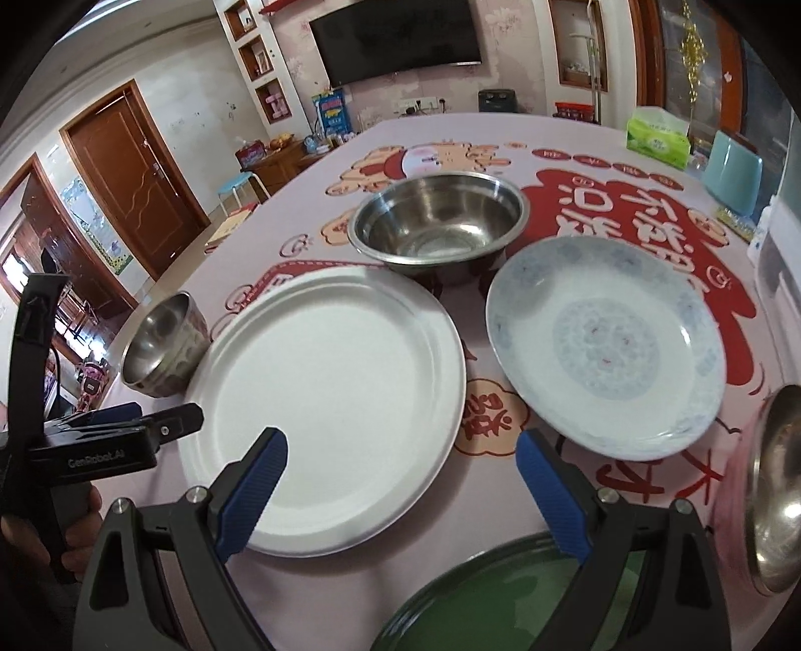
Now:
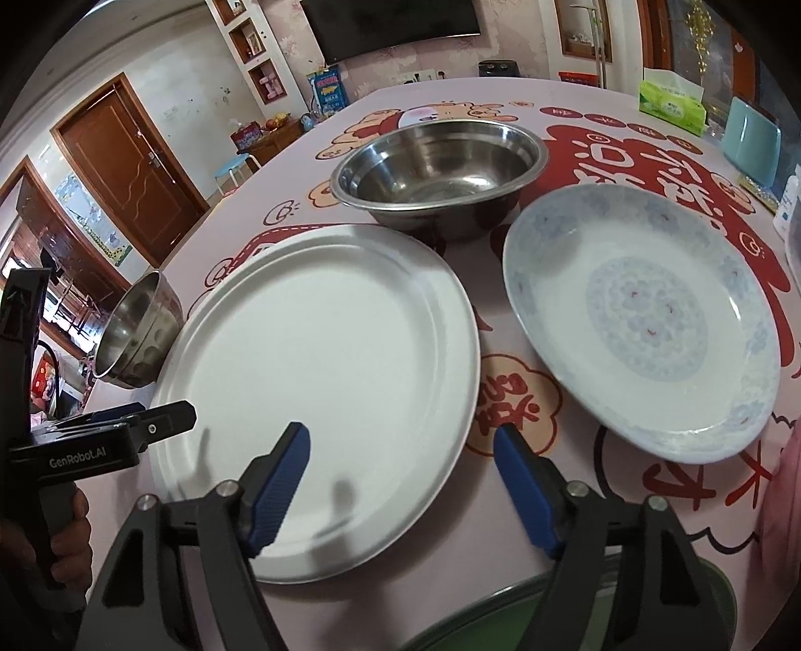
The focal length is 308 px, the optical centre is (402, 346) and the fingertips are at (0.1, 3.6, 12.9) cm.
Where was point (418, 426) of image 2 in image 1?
[416, 433]
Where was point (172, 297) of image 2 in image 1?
[201, 318]
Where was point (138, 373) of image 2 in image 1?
[168, 384]
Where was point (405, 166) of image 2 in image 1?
[409, 213]
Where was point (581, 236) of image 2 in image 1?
[554, 281]
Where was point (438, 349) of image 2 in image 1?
[435, 376]
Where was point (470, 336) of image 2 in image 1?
[459, 365]
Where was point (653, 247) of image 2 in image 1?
[616, 288]
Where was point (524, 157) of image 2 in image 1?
[511, 211]
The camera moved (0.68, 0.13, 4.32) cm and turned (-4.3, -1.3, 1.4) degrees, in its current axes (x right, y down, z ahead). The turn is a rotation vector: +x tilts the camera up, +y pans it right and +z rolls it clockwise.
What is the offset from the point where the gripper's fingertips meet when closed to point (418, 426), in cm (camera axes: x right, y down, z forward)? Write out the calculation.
Match in image 1: (416, 433)
Lens distortion: too large to triangulate
Depth by eye ≈ 13.6 cm
Right of the camera = (x − centre x) × depth ÷ focal length = (418 − 402) × 13.6 ÷ 308 = 0.7 cm
Down from the camera = (y − centre y) × depth ÷ focal length = (426 − 346) × 13.6 ÷ 308 = 3.5 cm
Offset = (right, down, depth) − fingertips = (0.7, 3.5, 13.6) − (0.1, 3.6, 12.9) = (0.6, -0.1, 0.7) cm
Between the fingers? maybe
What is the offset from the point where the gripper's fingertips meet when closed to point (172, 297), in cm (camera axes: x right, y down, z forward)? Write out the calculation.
Match in image 1: (201, 318)
Lens distortion: too large to triangulate
Depth by eye ≈ 19.7 cm
Right of the camera ≈ -18.7 cm
Down from the camera ≈ -4.0 cm
Offset = (right, down, depth) − fingertips = (-18.7, -4.0, 19.7) − (0.1, 3.6, 12.9) = (-18.8, -7.6, 6.8) cm
Between the fingers? no
